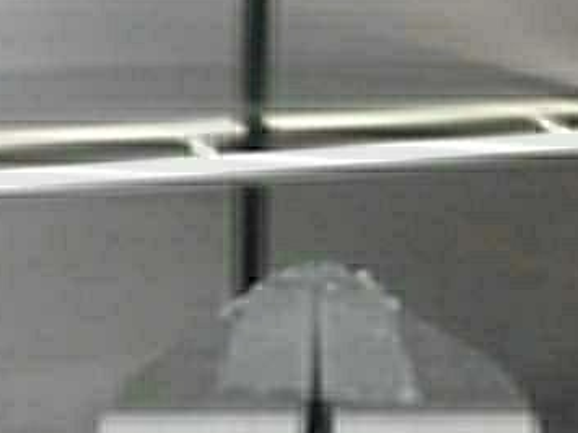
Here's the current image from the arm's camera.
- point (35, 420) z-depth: 118.3 cm
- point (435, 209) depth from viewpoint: 117.9 cm
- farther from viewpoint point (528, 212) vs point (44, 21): Point (528, 212)
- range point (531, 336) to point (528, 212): 17.6 cm
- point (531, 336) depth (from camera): 129.7 cm
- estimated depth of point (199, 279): 115.0 cm
